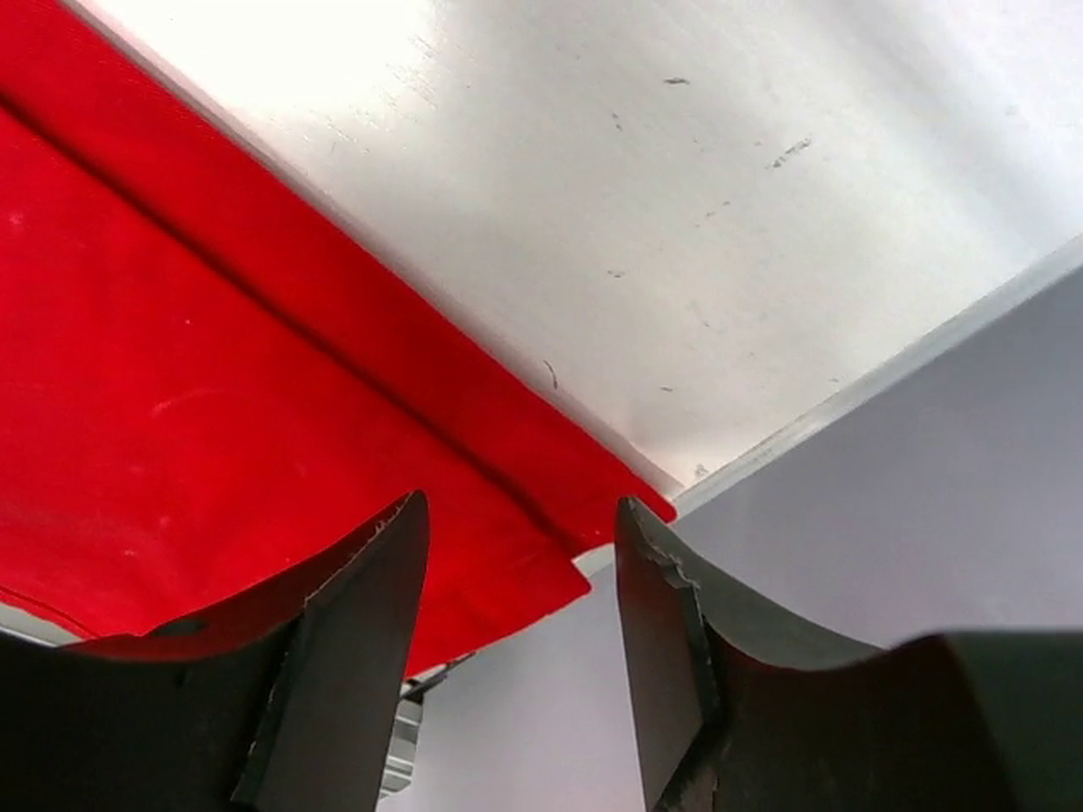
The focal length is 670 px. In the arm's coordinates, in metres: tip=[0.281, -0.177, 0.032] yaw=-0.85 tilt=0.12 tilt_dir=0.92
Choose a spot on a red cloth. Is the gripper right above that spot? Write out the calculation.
Red cloth: pixel (227, 384)
Going straight down, the gripper lands at: (518, 433)
Error right in the image ≈ -0.068 m
Error up in the image ≈ 0.012 m
Image right, in the arm's axes = (cos(yaw), sin(yaw)) = (cos(-0.85), sin(-0.85)) = (0.660, -0.751)
Image up, in the arm's axes = (-sin(yaw), cos(yaw)) = (0.751, 0.660)
Move = error right × image right + error up × image up = -0.068 × (0.660, -0.751) + 0.012 × (0.751, 0.660) = (-0.036, 0.059) m
Target = tip + move = (0.281, -0.177) + (-0.036, 0.059) = (0.245, -0.118) m
Distance to move = √((-0.036)² + 0.059²) = 0.069 m
Lined up (within 0.02 m)? 0.069 ≥ 0.02, so no
